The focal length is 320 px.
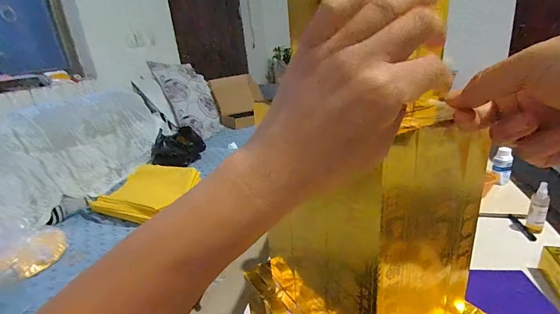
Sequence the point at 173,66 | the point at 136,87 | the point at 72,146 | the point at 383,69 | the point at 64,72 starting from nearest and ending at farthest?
the point at 383,69 < the point at 72,146 < the point at 64,72 < the point at 136,87 < the point at 173,66

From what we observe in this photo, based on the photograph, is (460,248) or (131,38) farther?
(131,38)

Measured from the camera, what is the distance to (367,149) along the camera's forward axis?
183mm

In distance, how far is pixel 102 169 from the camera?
164.2 centimetres

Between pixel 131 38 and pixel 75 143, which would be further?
pixel 131 38

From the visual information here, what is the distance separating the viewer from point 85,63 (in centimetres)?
205.4

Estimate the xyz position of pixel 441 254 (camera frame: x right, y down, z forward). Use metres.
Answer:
(0.152, 0.092, 0.295)

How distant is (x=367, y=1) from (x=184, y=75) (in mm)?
2468

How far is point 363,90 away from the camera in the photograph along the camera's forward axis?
16.7 cm

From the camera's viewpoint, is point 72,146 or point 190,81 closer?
point 72,146

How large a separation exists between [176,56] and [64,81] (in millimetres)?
983

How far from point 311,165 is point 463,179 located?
0.169 meters

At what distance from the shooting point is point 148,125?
2034 millimetres

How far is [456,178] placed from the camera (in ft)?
0.891

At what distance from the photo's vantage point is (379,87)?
16.6 centimetres

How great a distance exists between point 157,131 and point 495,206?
183.1 centimetres

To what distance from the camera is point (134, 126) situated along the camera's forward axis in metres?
1.974

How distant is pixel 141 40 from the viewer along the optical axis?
7.828 ft

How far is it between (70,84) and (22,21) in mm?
655

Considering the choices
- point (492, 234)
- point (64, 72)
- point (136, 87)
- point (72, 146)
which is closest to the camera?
point (492, 234)

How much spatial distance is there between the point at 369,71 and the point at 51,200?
1.603 metres

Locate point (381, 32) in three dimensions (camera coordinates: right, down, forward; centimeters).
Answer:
(5.5, -6.8, 17.3)

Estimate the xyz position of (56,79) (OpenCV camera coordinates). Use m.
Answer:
(-1.280, -0.444, 1.854)
